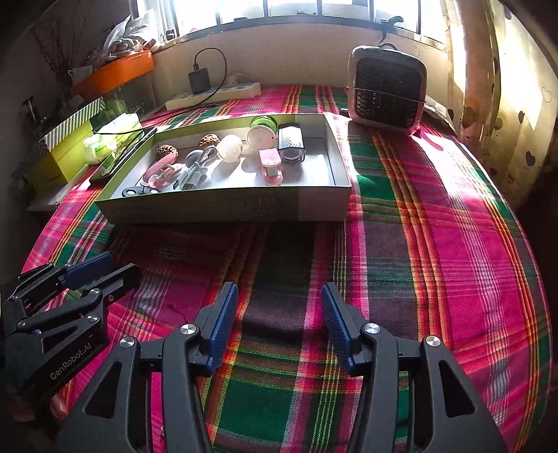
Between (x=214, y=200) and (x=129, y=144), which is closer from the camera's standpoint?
(x=214, y=200)

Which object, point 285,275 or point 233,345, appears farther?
point 285,275

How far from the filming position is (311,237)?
16.0 cm

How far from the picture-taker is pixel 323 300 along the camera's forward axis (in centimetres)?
11.2

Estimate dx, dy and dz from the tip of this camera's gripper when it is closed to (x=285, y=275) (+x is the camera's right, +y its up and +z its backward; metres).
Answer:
(0.005, 0.009, -0.013)

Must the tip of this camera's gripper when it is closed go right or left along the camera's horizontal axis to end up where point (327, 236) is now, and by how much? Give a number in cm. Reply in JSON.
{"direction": "right", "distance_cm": 3.7}

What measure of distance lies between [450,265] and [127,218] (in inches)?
11.71

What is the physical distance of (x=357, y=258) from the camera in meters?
0.14

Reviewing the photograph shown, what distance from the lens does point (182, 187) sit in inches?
7.72

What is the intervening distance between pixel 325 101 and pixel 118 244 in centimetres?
43.5

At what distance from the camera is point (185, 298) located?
0.14 metres

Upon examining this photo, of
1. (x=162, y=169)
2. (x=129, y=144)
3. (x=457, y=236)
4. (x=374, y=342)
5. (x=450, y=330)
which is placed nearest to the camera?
(x=374, y=342)

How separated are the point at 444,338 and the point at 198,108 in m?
0.54

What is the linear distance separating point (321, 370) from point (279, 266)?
0.245ft

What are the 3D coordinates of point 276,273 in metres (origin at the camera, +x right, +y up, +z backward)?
(0.000, -0.027, -0.143)

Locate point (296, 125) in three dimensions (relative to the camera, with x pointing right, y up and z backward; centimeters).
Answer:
(2.3, 13.1, -23.7)

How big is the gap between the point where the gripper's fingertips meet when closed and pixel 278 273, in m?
0.02

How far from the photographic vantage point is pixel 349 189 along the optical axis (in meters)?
0.14

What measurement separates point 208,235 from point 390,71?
30.5 cm

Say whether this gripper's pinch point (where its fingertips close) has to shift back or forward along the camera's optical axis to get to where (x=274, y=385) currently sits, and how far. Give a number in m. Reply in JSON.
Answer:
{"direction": "back", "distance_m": 0.032}

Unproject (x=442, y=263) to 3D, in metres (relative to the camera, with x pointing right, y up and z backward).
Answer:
(0.132, -0.024, -0.133)

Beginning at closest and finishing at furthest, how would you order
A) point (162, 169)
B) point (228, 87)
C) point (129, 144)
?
point (162, 169), point (129, 144), point (228, 87)

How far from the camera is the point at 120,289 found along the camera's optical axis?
114mm

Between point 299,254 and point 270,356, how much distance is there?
7.3cm

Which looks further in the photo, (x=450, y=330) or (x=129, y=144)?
(x=129, y=144)

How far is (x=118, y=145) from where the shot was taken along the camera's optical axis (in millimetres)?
325

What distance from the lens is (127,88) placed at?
392 millimetres
